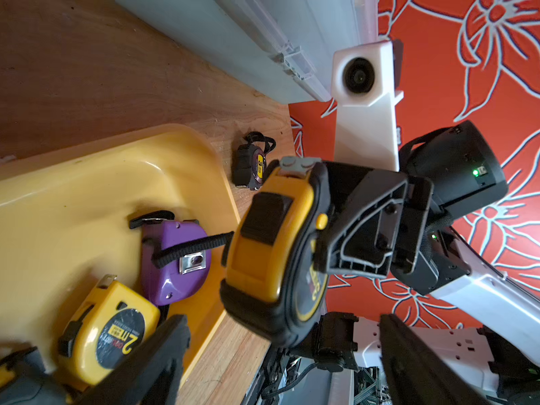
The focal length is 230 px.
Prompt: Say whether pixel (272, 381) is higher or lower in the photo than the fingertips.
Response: In the photo, pixel (272, 381) appears lower than the fingertips.

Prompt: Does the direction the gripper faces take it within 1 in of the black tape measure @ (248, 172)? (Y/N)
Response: N

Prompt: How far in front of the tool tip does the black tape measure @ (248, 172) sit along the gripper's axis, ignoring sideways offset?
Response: Looks like 25.3 cm.

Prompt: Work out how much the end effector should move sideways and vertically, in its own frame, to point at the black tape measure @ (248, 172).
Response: You'd move 4.4 cm left and 3.2 cm down.

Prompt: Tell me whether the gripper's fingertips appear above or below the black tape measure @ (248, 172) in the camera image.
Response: The gripper's fingertips appear below the black tape measure @ (248, 172) in the camera image.

